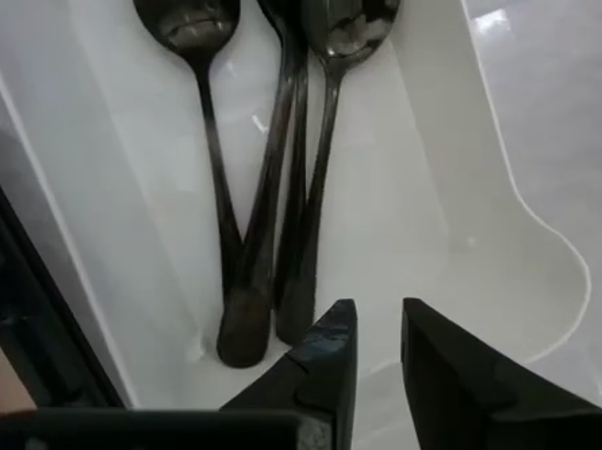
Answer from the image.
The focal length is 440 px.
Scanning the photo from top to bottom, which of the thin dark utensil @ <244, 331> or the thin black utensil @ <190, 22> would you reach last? the thin dark utensil
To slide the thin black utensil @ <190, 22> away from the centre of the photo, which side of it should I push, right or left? right
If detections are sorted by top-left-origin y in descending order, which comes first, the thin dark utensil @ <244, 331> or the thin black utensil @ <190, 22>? the thin dark utensil
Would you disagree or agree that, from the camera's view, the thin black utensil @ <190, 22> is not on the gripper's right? agree
